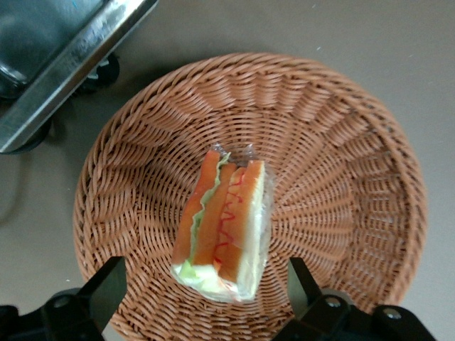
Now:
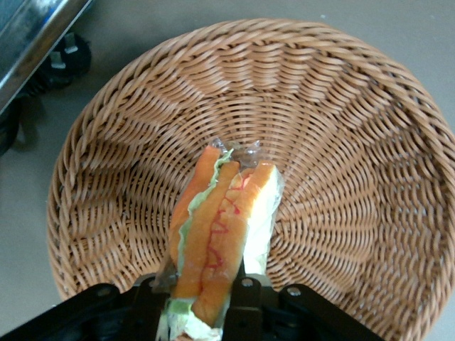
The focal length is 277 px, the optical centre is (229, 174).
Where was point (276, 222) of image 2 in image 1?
[267, 219]
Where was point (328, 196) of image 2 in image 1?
[311, 202]
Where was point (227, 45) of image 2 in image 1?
[236, 73]
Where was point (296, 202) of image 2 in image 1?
[284, 204]
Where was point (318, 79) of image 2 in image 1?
[309, 103]
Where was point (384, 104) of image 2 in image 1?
[363, 129]
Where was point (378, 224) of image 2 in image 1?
[354, 228]
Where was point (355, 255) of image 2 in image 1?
[332, 253]
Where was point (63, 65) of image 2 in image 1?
[96, 76]
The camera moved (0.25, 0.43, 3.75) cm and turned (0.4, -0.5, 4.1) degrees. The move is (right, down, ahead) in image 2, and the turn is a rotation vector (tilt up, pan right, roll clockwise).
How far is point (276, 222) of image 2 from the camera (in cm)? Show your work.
Match in image 1: (267, 219)
Lens distortion: small
Corrected for the turn = (267, 219) rotated by (-0.4, 0.5, -4.1) degrees = (273, 218)
Shift in y = 218 - 222 = -4 px, too small to triangulate
Depth: about 23.0 cm
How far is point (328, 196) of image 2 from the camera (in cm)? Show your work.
Match in image 1: (311, 202)
Lens distortion: small
Corrected for the turn = (311, 202) rotated by (-0.4, 0.5, -4.1) degrees = (316, 198)
Shift in x = 316 - 328 = -12 px
Pixels from centre = 316 - 229 = 87 px
Depth = (focal length * move right - pixels from centre * move ahead) / shift = (277 * 0.25 - 87 * 3.75) / (-12) = (69.25 - 326.25) / (-12) = -257 / (-12) = 21.4 cm
